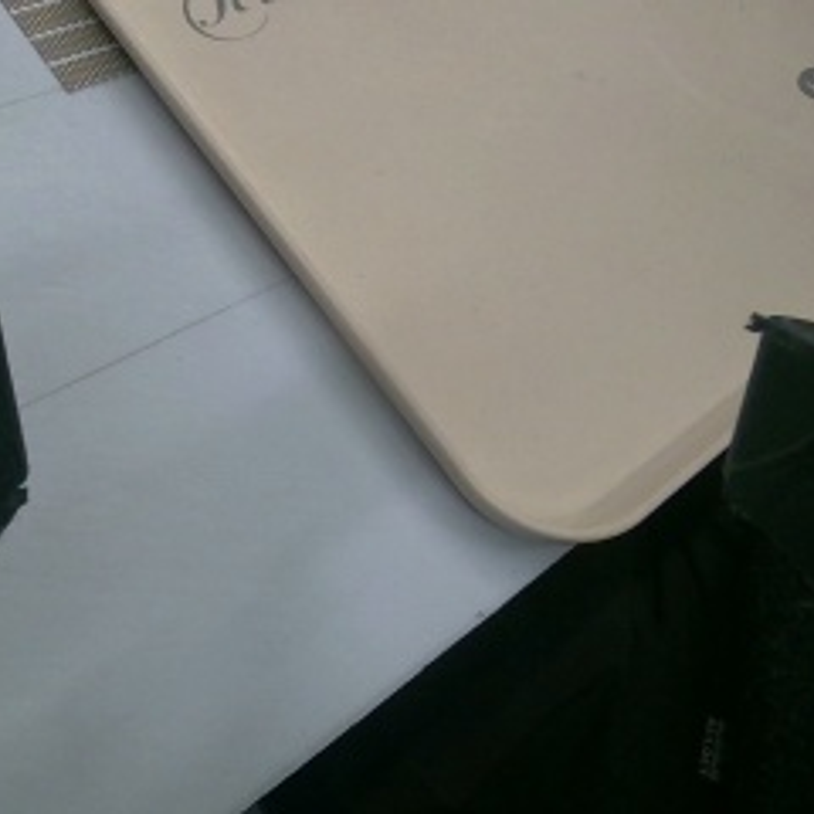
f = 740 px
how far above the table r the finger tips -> 8.3 cm.
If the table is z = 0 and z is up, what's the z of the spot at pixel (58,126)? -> 0.0 cm.
